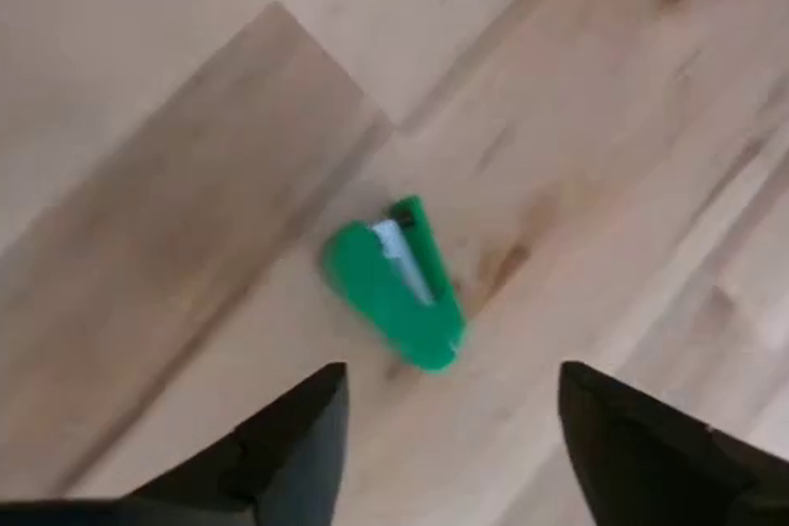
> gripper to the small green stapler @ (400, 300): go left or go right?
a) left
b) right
a
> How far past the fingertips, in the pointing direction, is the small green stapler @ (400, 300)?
1.6 cm
